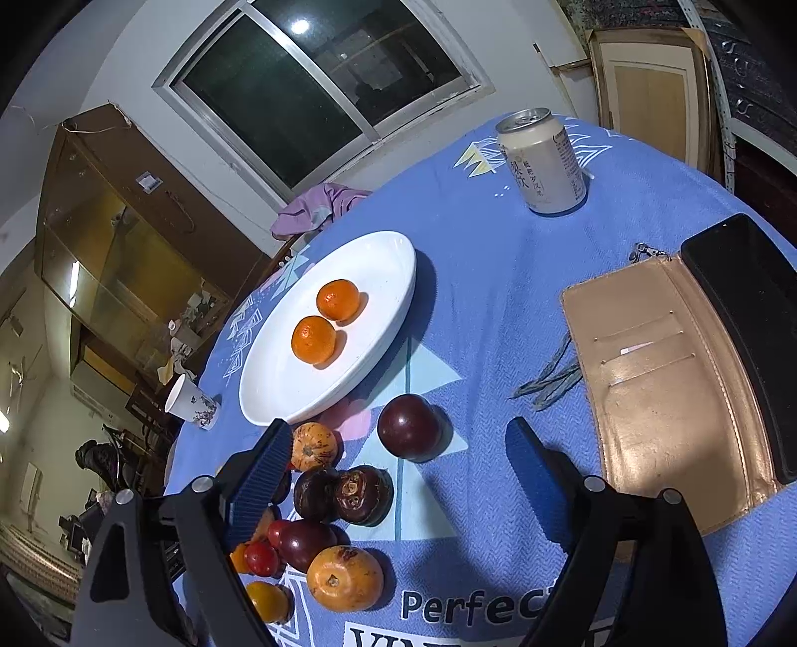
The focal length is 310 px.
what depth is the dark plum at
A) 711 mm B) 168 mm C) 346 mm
B)
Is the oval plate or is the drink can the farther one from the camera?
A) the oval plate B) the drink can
A)
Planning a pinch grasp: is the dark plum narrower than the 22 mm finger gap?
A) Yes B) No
B)
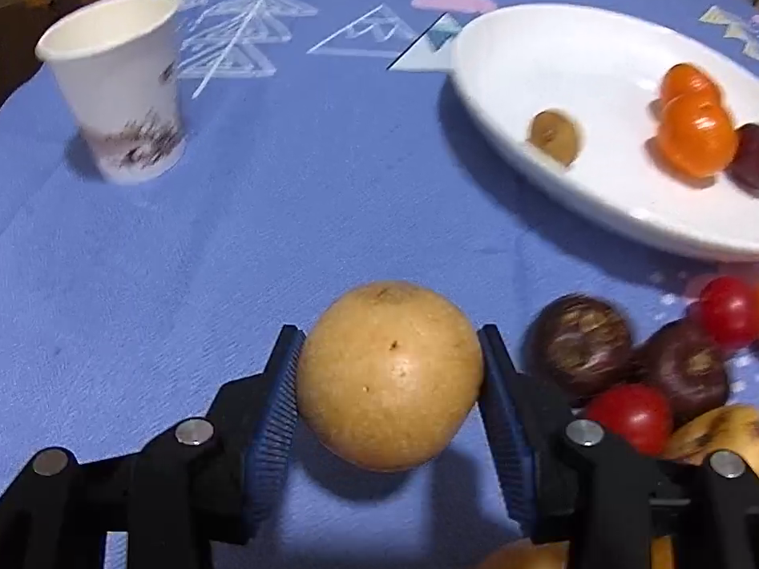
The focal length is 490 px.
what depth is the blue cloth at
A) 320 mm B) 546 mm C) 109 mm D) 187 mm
D)
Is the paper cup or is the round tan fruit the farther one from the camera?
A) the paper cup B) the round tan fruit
A)
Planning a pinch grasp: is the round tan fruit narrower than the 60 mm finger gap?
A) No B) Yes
B)
